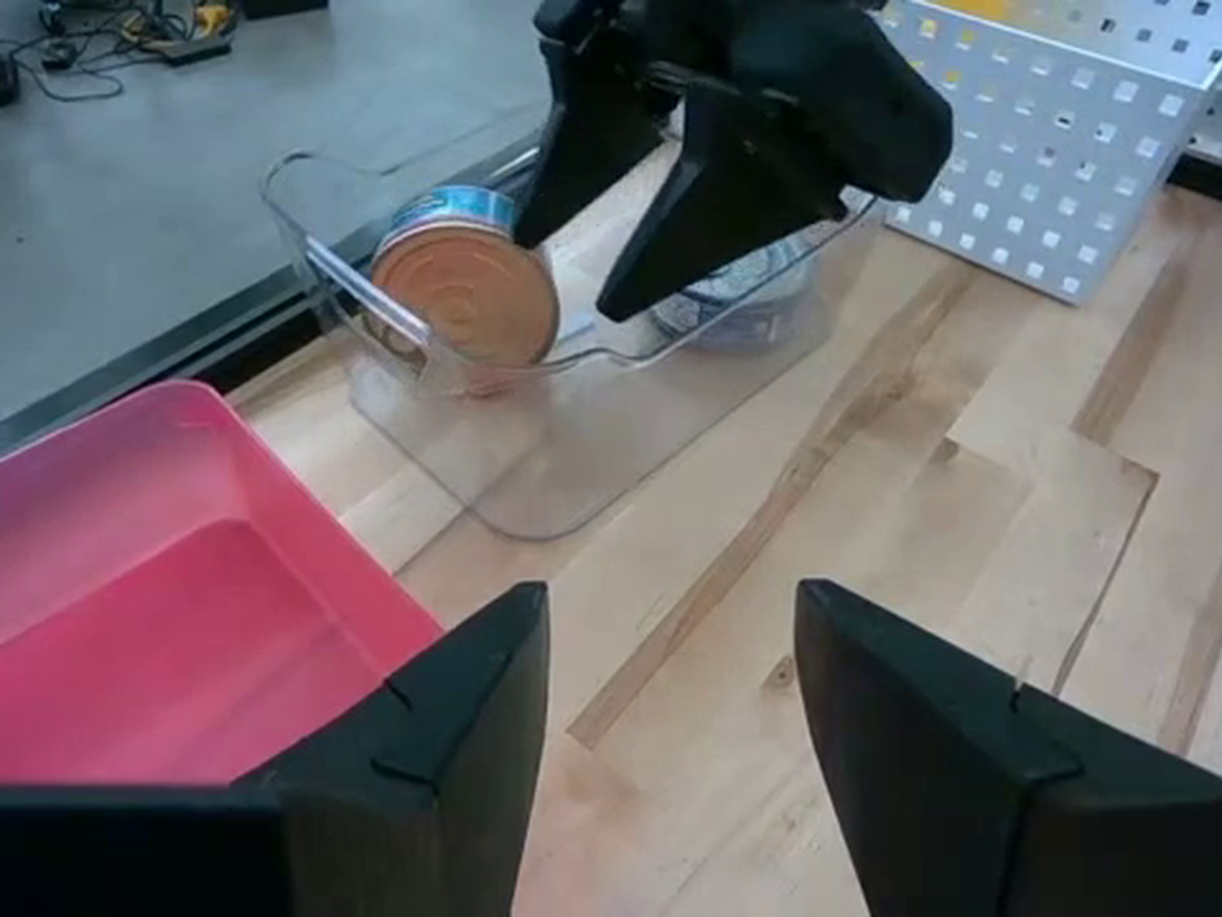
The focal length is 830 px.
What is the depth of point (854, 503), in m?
0.36
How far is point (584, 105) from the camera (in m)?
0.32
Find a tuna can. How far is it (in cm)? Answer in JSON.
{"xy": [451, 266], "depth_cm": 31.6}
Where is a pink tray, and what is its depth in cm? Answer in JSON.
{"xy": [105, 620], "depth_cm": 30.6}
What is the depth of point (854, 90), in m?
0.21
